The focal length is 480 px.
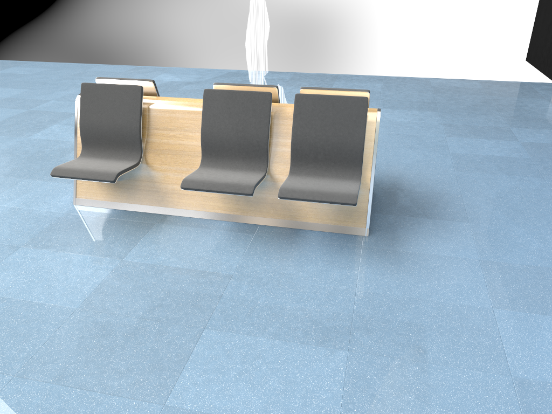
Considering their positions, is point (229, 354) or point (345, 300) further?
point (345, 300)

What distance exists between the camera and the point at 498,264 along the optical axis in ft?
9.76

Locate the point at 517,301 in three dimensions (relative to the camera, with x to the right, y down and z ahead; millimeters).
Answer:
(1340, 523, 2656)

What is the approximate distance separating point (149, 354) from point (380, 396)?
1094 mm

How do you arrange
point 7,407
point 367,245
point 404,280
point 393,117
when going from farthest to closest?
point 393,117 > point 367,245 > point 404,280 > point 7,407

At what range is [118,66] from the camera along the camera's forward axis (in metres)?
8.78

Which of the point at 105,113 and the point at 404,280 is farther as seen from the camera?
the point at 105,113

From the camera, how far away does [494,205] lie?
371 centimetres

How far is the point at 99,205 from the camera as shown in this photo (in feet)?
12.1

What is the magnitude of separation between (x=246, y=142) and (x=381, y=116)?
9.92 feet

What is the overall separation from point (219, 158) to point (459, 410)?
2.19 m

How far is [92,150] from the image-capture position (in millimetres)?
3616

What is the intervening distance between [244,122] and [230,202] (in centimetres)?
59

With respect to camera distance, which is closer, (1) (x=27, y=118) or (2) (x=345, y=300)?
(2) (x=345, y=300)

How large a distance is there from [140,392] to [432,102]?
18.2 feet

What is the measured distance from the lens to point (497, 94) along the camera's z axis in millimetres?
6828

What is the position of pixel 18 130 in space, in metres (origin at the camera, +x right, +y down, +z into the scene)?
(-2.93, -0.87, 5.43)

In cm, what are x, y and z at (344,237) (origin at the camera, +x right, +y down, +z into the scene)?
(47, 21, 328)

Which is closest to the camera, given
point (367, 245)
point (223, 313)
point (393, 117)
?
point (223, 313)

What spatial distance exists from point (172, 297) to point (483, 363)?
1.64 m

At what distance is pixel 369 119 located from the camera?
3.20 metres

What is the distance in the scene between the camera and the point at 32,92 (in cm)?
703

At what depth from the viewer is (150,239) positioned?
327 cm
